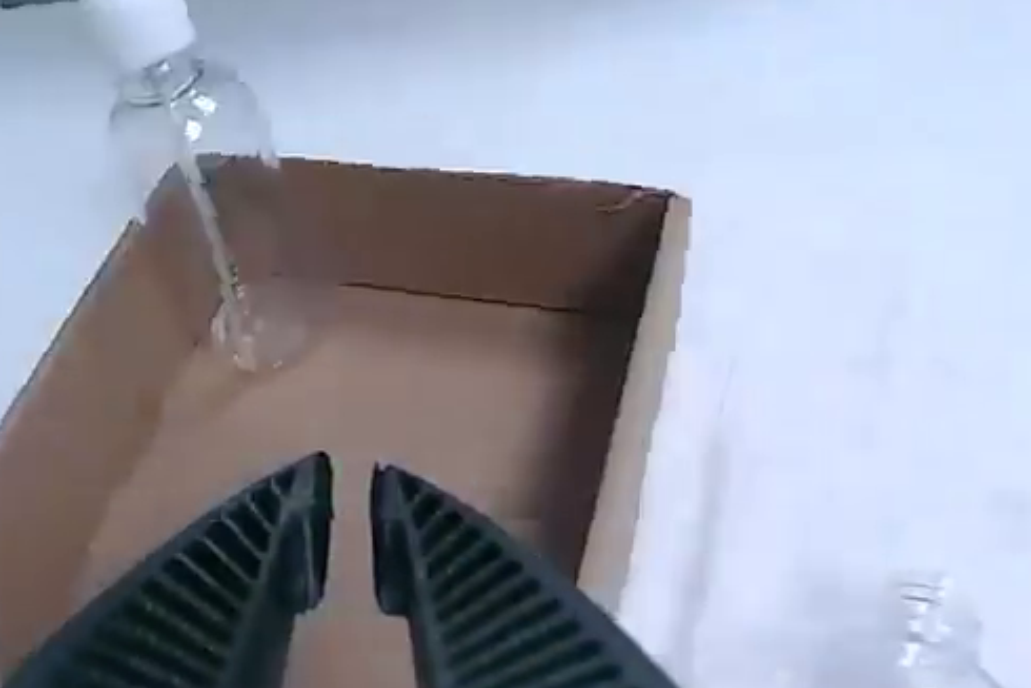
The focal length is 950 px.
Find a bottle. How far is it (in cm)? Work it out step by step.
Location: (188, 120)
Endpoints: (116, 146), (243, 83)
Apparent size = √((243 - 116)² + (146 - 83)²) = 142 px
Actual size ≈ 4.0 cm
Distance = focal length · actual size / apparent size = 950 · 4.0 / 142 = 26.8 cm
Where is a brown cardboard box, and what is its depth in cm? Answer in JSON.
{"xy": [491, 350], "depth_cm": 33.1}
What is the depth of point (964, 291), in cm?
33.7
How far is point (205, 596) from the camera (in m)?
0.108
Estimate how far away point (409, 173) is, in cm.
30.6
